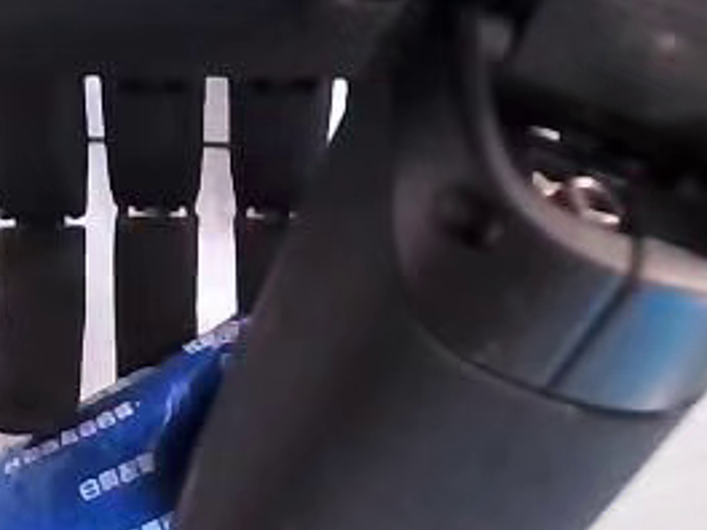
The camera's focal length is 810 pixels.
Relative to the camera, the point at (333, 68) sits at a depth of 7.3 cm.
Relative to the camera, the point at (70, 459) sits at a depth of 11.1 cm.
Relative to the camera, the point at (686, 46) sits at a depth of 5.6 cm.
